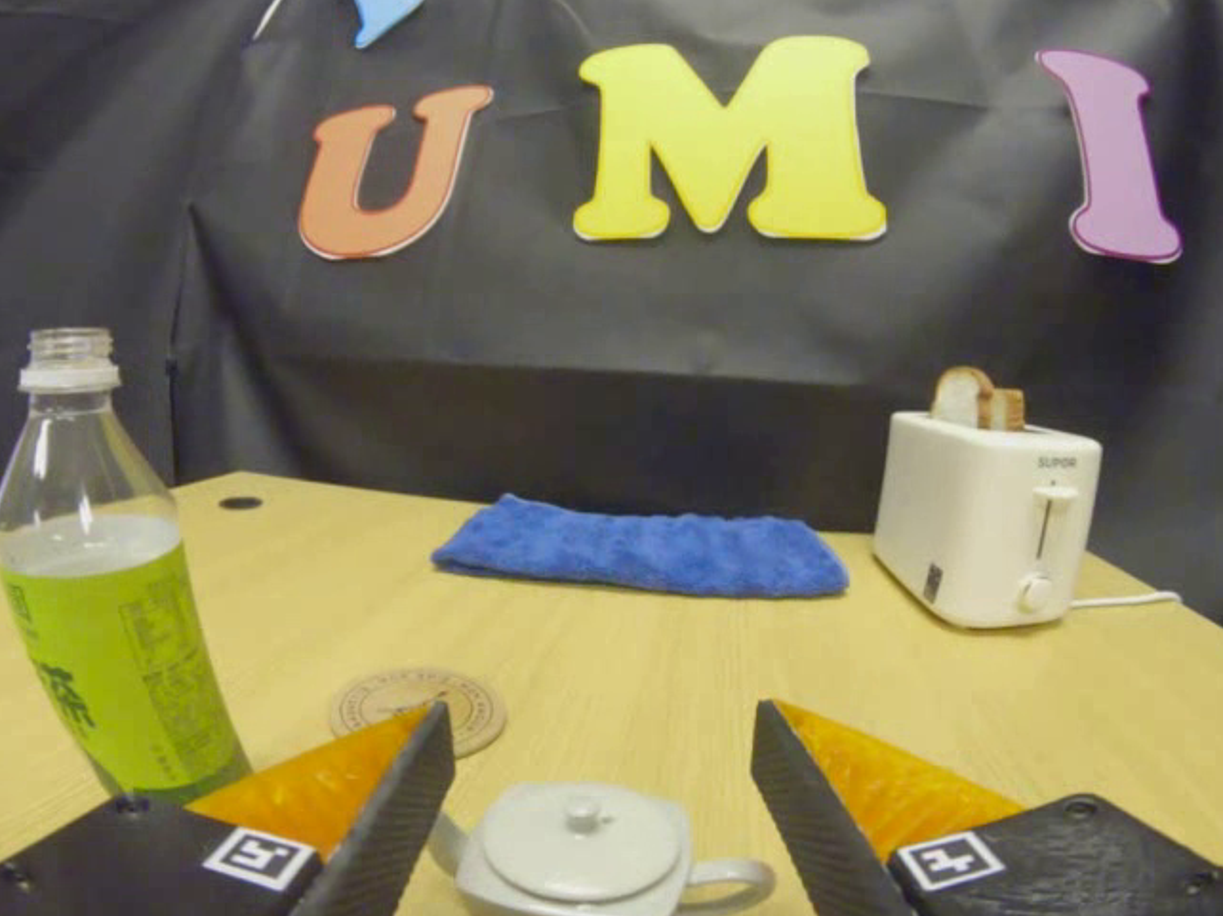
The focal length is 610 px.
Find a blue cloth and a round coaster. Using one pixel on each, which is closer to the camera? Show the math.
Blue cloth: pixel (703, 557), depth: about 51.6 cm
Round coaster: pixel (399, 690), depth: about 29.6 cm
Compare the depths: 29.6 < 51.6
Answer: round coaster
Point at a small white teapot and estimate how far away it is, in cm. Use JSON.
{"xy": [576, 871], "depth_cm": 11.4}
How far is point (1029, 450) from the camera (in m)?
0.348
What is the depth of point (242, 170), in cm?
80.3
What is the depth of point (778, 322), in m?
0.609
